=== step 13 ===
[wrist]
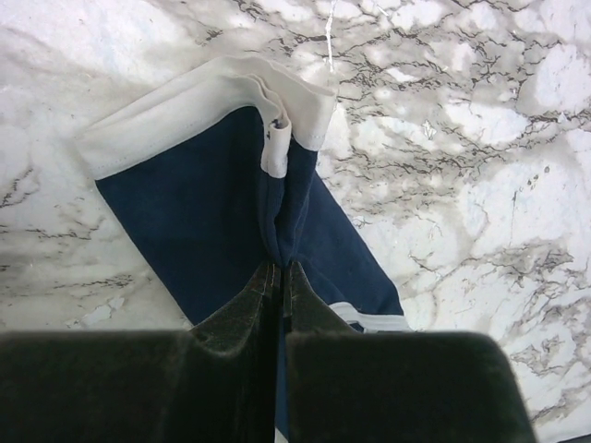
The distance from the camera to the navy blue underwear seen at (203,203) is 161 millimetres.
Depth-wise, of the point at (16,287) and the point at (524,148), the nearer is the point at (16,287).
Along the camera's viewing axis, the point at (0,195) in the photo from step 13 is 140 millimetres out.
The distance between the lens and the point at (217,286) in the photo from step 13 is 172 millimetres.
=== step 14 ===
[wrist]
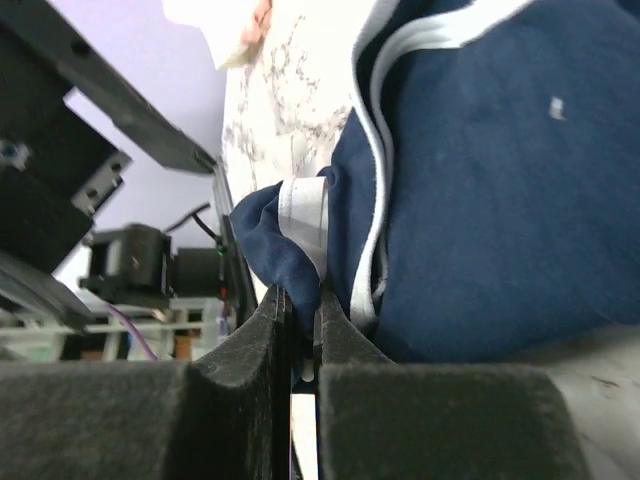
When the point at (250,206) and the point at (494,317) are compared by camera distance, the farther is the point at (250,206).
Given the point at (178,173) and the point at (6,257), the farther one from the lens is the point at (178,173).
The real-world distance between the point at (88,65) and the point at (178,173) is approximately 558 millimetres.
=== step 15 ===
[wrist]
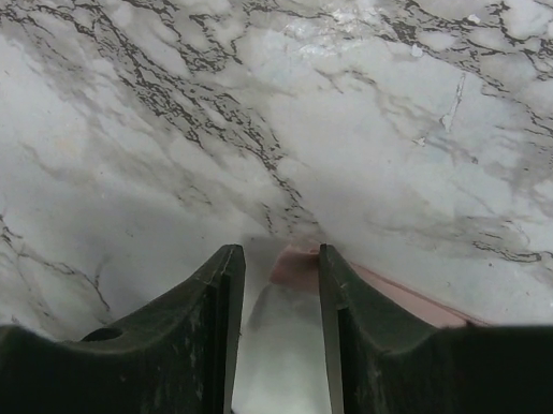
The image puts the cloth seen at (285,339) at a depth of 168 millimetres.
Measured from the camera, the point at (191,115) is 152 millimetres away.
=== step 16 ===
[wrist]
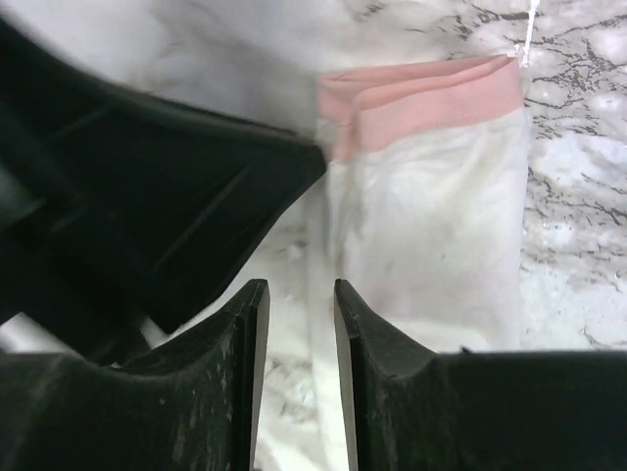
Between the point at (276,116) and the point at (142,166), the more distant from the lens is the point at (276,116).
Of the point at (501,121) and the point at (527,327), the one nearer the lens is the point at (501,121).
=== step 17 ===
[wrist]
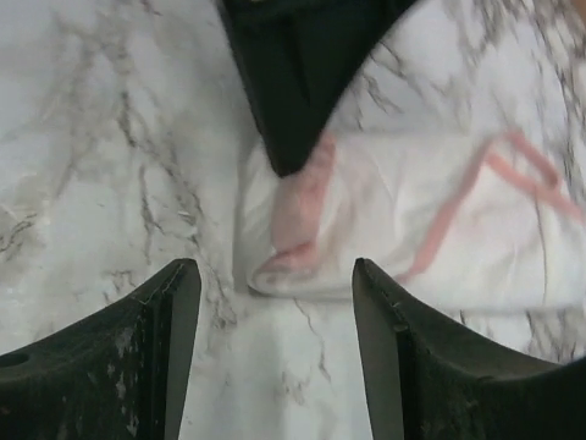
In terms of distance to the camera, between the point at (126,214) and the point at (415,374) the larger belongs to the point at (126,214).
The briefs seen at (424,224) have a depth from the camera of 247 millimetres.
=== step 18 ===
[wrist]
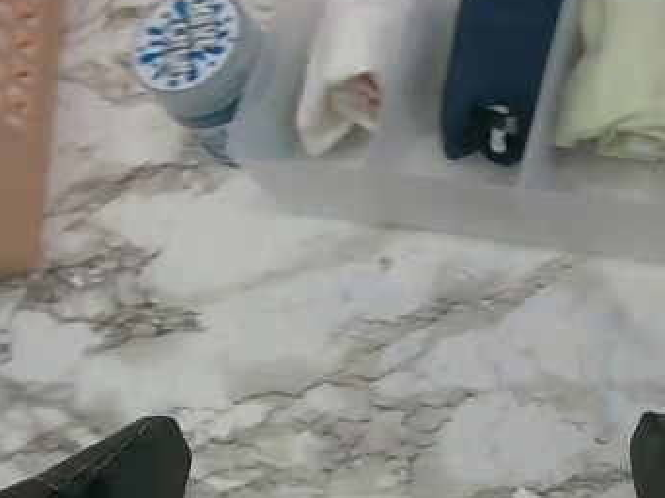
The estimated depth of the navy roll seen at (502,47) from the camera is 346 millimetres.
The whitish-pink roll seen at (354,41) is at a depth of 378 millimetres.
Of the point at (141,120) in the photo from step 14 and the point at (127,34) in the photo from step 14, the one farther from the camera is the point at (127,34) in the photo from step 14.
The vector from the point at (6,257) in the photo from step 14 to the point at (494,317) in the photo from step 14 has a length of 226 millimetres.
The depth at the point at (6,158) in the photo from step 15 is 182 millimetres.
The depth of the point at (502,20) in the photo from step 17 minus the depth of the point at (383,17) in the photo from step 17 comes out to 138 millimetres.
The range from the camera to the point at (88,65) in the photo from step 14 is 176 millimetres.
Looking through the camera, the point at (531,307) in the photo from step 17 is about 257 millimetres away.
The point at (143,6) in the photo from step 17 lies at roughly 253 millimetres from the camera.
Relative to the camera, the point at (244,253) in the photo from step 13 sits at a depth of 168 millimetres.
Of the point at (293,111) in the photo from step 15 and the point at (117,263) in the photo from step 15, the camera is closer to the point at (293,111) in the photo from step 15.
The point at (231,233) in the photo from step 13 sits 165 millimetres from the camera.
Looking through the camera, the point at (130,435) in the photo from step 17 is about 82 millimetres away.
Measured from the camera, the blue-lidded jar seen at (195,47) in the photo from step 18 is 394 millimetres away.
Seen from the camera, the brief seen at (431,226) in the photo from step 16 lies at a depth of 158 millimetres.
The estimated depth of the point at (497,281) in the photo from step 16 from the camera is 161 millimetres.
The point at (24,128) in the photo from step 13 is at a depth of 138 millimetres.
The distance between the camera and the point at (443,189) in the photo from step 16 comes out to 153 millimetres.
